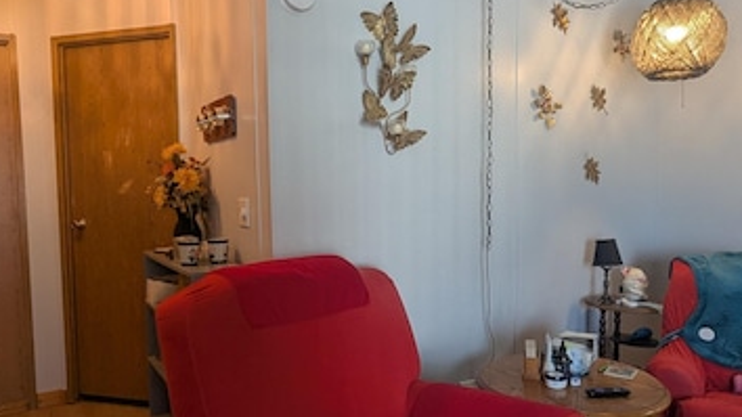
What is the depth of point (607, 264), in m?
2.801
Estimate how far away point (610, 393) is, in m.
1.829
